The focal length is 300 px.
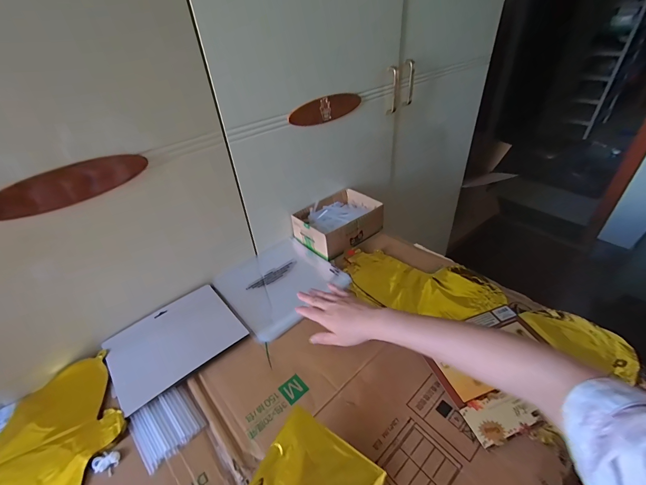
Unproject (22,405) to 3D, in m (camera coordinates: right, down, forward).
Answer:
(-0.452, 0.245, 0.450)

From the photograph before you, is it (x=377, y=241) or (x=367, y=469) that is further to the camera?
(x=377, y=241)

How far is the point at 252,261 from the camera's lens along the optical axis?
0.708 m

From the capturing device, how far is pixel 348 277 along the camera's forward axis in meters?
0.607

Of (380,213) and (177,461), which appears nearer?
(177,461)

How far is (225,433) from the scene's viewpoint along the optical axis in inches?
15.60

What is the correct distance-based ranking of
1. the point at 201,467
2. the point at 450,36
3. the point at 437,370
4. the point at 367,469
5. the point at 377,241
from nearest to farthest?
the point at 367,469, the point at 201,467, the point at 437,370, the point at 377,241, the point at 450,36

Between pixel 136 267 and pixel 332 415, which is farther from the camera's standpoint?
pixel 136 267

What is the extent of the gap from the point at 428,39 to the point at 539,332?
107.0 cm

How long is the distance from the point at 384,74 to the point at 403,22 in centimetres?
10.9

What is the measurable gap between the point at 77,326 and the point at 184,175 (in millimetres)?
349

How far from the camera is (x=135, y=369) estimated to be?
0.469m

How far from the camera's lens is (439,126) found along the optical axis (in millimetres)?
1186

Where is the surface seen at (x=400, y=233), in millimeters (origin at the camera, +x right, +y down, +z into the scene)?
(350, -42, 1355)

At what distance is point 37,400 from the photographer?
45.7cm

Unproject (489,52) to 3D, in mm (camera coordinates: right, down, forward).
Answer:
(554, -630, 992)

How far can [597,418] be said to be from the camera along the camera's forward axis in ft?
0.832

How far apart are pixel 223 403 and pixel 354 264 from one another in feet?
1.135

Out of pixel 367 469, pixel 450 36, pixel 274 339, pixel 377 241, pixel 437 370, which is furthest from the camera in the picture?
pixel 450 36

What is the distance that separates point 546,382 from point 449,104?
1.064m

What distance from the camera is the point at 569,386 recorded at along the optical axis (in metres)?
0.300

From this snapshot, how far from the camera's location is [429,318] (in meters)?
0.402

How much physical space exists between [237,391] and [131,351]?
0.663 feet
